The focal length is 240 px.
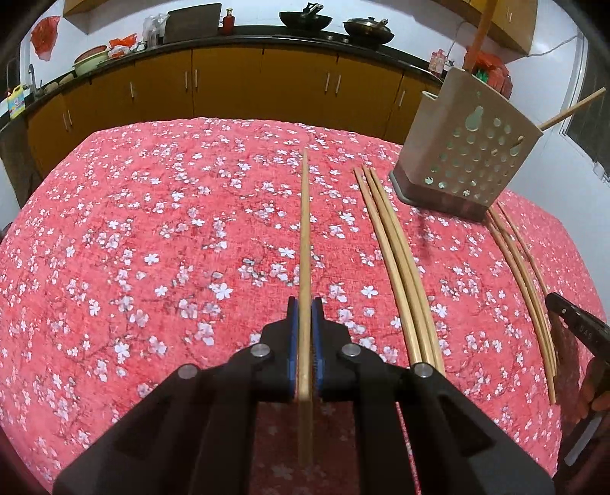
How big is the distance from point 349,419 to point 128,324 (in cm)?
13.4

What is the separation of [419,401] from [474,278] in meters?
0.169

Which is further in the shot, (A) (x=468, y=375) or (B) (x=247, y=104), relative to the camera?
(B) (x=247, y=104)

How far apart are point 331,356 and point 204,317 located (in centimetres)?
8.0

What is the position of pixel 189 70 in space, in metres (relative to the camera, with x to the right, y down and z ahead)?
(-0.615, -0.954, 0.869)

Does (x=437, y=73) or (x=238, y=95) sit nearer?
(x=238, y=95)

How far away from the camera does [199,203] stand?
17.4cm

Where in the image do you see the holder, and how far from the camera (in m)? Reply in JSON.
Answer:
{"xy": [463, 152], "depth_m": 0.167}

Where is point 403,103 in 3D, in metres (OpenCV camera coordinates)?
(0.583, -0.855, 1.097)

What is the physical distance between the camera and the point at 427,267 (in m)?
0.169

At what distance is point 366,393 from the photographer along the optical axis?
0.179 ft

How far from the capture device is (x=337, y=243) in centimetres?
17.0

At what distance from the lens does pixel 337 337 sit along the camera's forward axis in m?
0.083

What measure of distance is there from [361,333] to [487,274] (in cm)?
15.4

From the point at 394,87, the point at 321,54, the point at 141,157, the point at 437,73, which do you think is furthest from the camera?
the point at 437,73

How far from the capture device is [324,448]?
8.4cm

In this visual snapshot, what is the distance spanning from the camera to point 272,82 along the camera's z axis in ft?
3.290

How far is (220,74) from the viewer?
3.036ft
